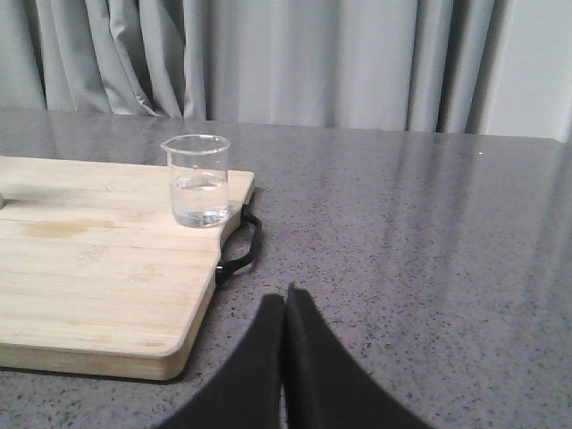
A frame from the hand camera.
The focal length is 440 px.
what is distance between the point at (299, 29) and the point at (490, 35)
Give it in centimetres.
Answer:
From the point at (299, 29) to the point at (490, 35) it is 30.0cm.
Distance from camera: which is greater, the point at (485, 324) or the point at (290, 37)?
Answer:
Of the point at (485, 324) and the point at (290, 37), the one with the larger depth is the point at (290, 37).
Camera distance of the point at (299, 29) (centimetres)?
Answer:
The image puts the point at (299, 29) at a depth of 70.1cm.
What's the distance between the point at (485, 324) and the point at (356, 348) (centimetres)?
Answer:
The real-world distance between the point at (485, 324) and the point at (356, 348) is approximately 8.3cm.
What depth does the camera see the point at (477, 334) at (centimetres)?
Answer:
From where the picture was taken, the point at (477, 334) is about 25.4cm away.
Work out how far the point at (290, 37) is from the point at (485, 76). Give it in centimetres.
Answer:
From the point at (290, 37) to the point at (485, 76) it is 32.3cm.
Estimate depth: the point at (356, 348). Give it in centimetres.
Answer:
The point at (356, 348) is at a depth of 24.0cm.
